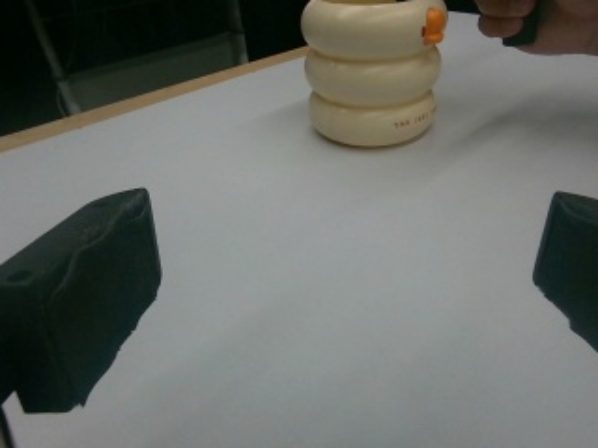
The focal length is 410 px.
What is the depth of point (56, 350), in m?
0.063
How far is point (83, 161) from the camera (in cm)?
32.8
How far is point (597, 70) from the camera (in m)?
0.436
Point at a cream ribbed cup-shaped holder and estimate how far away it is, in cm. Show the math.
Location: (374, 58)
Endpoints: (307, 73), (438, 73)
Span in the image = 438 - 307 = 131 px
True span ≈ 9.5 cm
Depth = focal length · true span / span in the image = 410 · 9.5 / 131 = 29.7 cm
